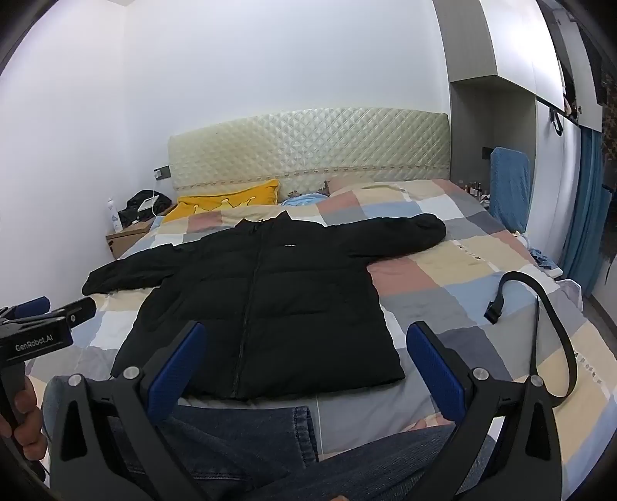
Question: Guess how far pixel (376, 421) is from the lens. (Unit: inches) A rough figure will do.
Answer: 11

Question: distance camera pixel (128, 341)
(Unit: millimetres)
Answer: 381

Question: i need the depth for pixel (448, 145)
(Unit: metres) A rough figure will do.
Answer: 1.15

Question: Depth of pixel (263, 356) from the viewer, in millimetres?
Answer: 369

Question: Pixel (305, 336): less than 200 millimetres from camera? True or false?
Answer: False

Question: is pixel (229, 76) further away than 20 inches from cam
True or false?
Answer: True

